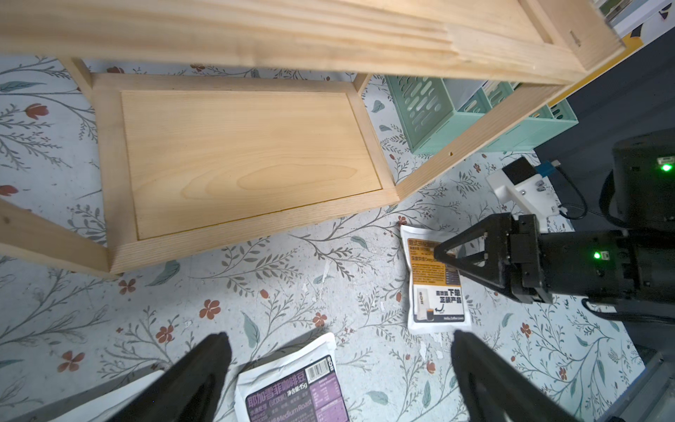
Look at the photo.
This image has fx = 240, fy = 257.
Who is nearer to the camera, the surface at (502, 109) or the surface at (201, 264)? That would be the surface at (502, 109).
Which one is more in the foreground, the surface at (539, 126) or the surface at (378, 254)? The surface at (378, 254), it seems.
How much distance lies between the surface at (409, 293) and the surface at (378, 254), point to point? A rough figure will do. About 6 centimeters.
Do you think the surface at (201, 169) or the surface at (269, 17) is closer to the camera? The surface at (269, 17), it seems.
Determine whether the surface at (409, 293) is positioned at a distance of less than 70 centimeters from the camera. yes
distance the surface at (201, 264) and the surface at (269, 17)
A rough figure will do. I'd say 22 centimeters.
